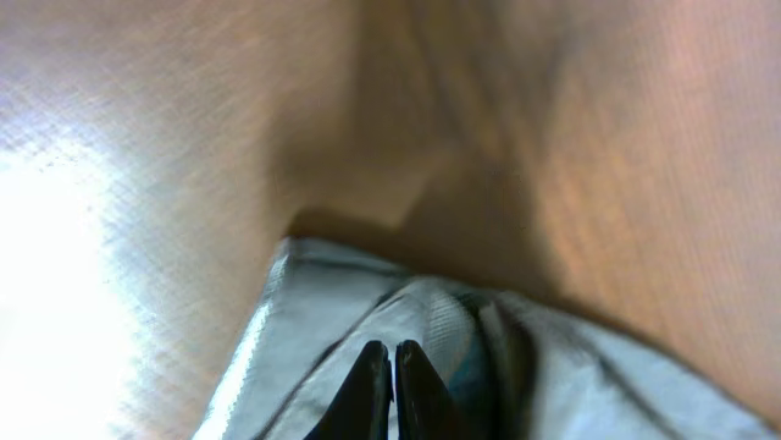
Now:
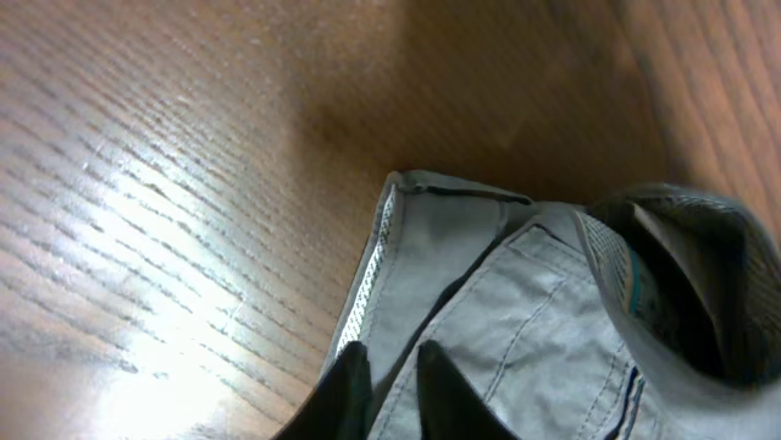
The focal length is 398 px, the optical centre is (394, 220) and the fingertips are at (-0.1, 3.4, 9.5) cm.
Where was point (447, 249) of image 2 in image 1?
[327, 315]
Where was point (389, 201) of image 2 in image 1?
[282, 262]
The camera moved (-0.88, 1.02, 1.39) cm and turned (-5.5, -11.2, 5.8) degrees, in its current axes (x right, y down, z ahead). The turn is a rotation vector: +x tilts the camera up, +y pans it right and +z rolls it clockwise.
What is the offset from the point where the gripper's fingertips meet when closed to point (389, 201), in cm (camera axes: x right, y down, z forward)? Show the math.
Match in image 1: (282, 262)
Lens distortion: small
Corrected for the turn = (282, 262) rotated by (5.5, 11.2, -5.8) degrees = (366, 230)
Parallax in y = 230 − 201 = 29 px
Pixels from centre = 230 − 220 = 10 px
Depth = (focal length × move down − pixels from centre × move ahead) / parallax = (398 × 1.02 − 10 × 1.39) / 29 = (405.96 − 13.9) / 29 = 392.06 / 29 = 13.5 cm
Right of the camera = (x − centre x) × depth / focal length = (389 − 394) × 13.5 / 398 = -0.2 cm
Down from the camera = (y − centre y) × depth / focal length = (201 − 220) × 13.5 / 398 = -0.6 cm
From the fingertips = (right, down, depth) − fingertips = (-0.2, -0.6, 13.5) − (-0.1, 3.4, 9.5) = (-0.1, -4.0, 4.0) cm
Between the fingers? no
